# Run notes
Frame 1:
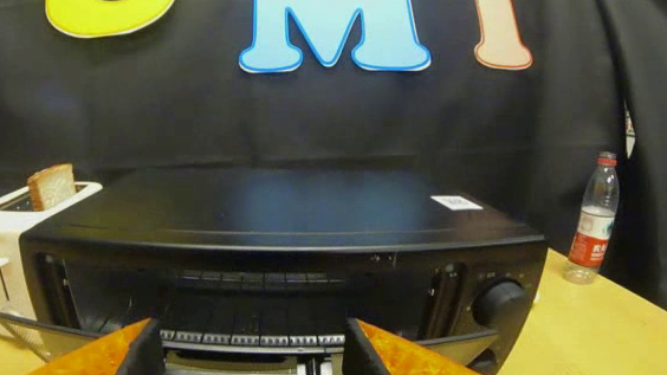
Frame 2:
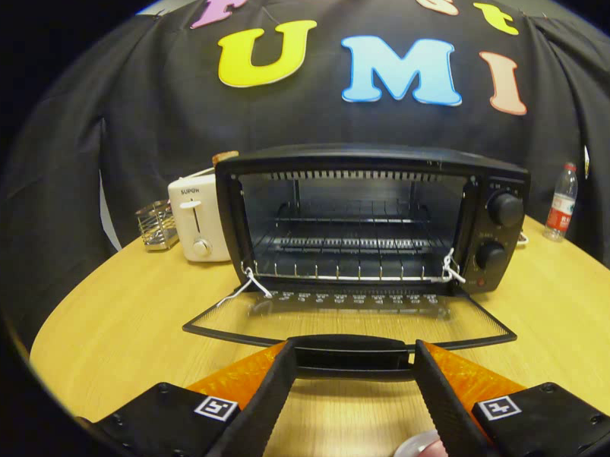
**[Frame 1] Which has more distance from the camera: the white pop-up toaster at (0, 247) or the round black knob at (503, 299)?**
the white pop-up toaster

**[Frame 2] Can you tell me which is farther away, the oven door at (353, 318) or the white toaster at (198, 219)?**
the white toaster

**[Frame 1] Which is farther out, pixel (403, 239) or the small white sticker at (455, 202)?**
the small white sticker at (455, 202)

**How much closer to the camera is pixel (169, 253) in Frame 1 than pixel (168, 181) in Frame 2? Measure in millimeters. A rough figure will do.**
525 mm

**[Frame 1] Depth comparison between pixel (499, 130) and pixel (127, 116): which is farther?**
pixel (499, 130)

